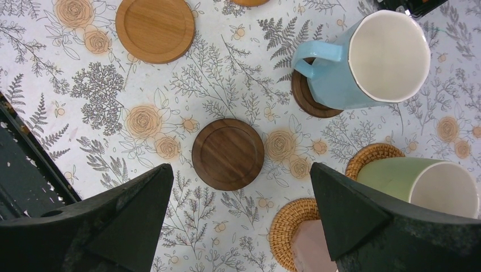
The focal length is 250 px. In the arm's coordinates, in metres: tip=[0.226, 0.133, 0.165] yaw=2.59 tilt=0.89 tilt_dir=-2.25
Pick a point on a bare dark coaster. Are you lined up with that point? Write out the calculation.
Bare dark coaster: at (228, 153)
Spot straight below the gripper: (222, 154)
Error right in the image ≈ 0.008 m
Error up in the image ≈ 0.000 m
Image right, in the arm's axes = (cos(yaw), sin(yaw)) = (cos(2.59), sin(2.59)) = (-0.852, 0.524)
Image up, in the arm's axes = (-sin(yaw), cos(yaw)) = (-0.524, -0.852)
Move = error right × image right + error up × image up = 0.008 × (-0.852, 0.524) + 0.000 × (-0.524, -0.852) = (-0.007, 0.004) m
Target = tip + move = (0.226, 0.133) + (-0.007, 0.004) = (0.219, 0.137) m
Length of the move = √((-0.007)² + 0.004²) = 0.008 m
Lined up (within 0.02 m)? 0.008 < 0.02, so yes
